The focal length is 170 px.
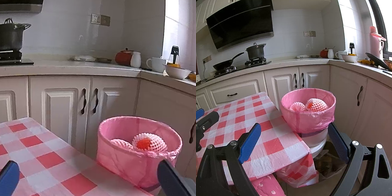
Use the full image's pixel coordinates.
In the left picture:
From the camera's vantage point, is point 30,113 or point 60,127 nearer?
point 30,113

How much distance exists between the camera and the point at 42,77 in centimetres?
70.6

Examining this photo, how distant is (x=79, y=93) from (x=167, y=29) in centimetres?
76.5

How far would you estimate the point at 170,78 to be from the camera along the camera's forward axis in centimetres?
71.8

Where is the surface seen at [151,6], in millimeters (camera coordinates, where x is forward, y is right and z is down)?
(1082, 408, -701)

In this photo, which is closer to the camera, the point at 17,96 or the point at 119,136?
the point at 119,136

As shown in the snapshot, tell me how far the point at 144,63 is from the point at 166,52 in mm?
202

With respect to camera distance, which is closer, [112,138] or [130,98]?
[112,138]

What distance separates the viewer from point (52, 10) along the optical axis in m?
1.143

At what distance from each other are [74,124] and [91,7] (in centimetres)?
99.9

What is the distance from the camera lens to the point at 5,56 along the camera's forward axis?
0.797 m

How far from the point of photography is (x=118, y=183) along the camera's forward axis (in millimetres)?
334

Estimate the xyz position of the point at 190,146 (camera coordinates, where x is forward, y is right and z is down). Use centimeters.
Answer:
(62.2, 40.7, 19.9)

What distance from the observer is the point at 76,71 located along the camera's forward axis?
29.47 inches

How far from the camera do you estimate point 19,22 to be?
1058 millimetres

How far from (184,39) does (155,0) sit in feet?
1.212

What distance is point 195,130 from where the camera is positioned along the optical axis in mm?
609
